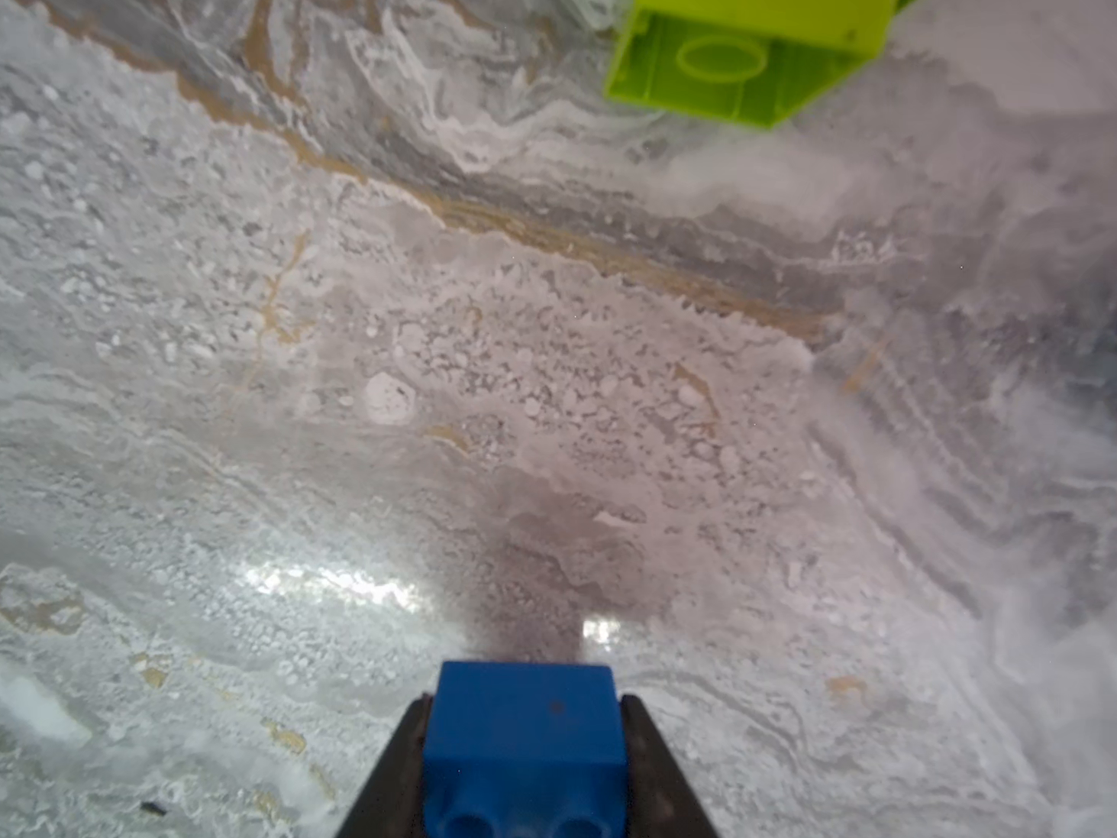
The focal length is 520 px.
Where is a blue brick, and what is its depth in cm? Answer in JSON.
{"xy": [524, 735], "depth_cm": 7.8}
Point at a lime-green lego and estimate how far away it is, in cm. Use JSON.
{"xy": [733, 53], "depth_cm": 7.8}
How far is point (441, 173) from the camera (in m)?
0.097
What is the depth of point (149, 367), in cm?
10.6
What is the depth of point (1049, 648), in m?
0.117
